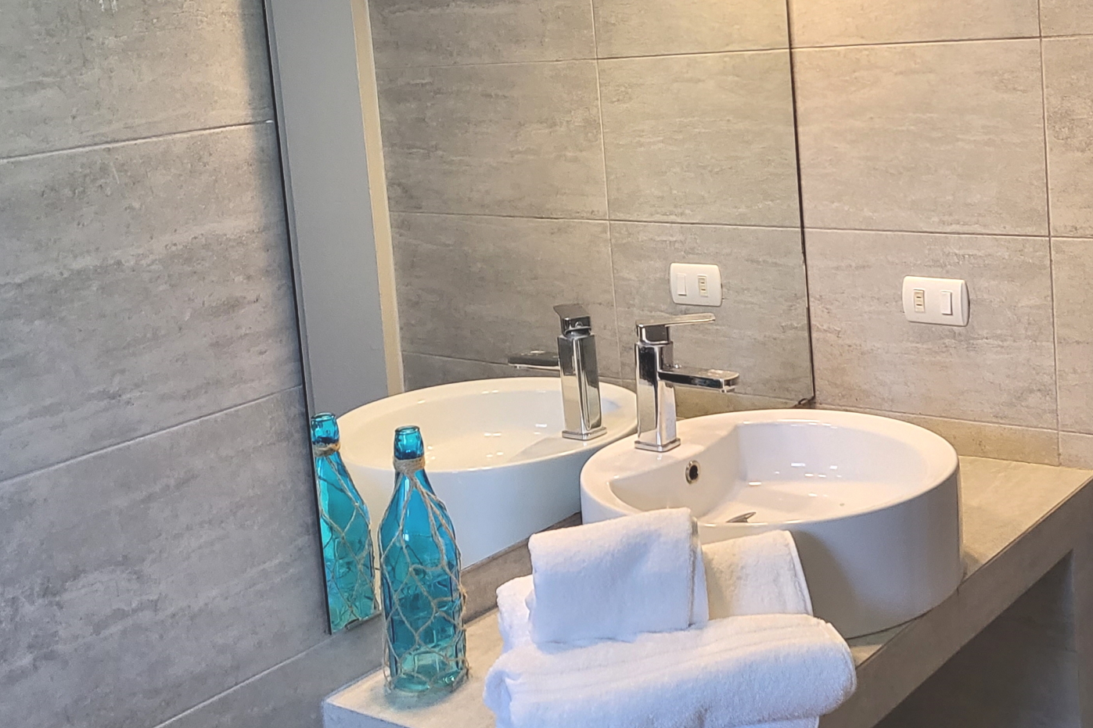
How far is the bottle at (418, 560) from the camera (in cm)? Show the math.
Edges: (407, 426), (426, 692)
Real size: about 30.8 cm
Apparent size = sqrt((426 - 407)^2 + (692 - 426)^2) = 267 px
Focal length: about 1500 px
Distance = focal length * real size / apparent size = 1500 * 30.8 / 267 = 173.0 cm
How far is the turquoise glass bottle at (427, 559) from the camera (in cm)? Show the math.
Edges: (410, 426), (429, 691)
Real size: about 30.6 cm
Apparent size = sqrt((429 - 410)^2 + (691 - 426)^2) = 266 px
Distance = focal length * real size / apparent size = 1500 * 30.6 / 266 = 172.6 cm
